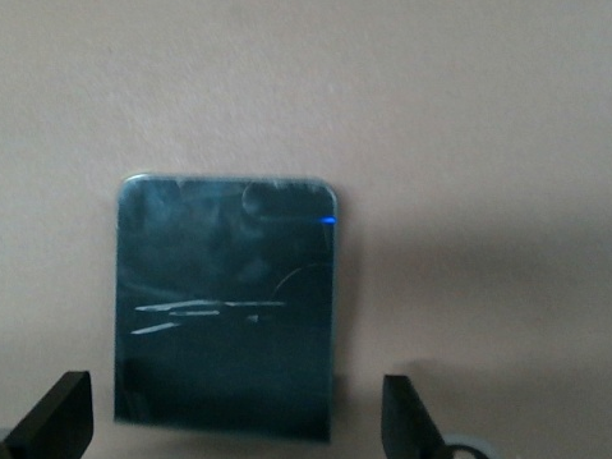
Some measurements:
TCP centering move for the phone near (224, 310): Left 0.6 centimeters, up 2.5 centimeters
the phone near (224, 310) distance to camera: 16.4 centimeters
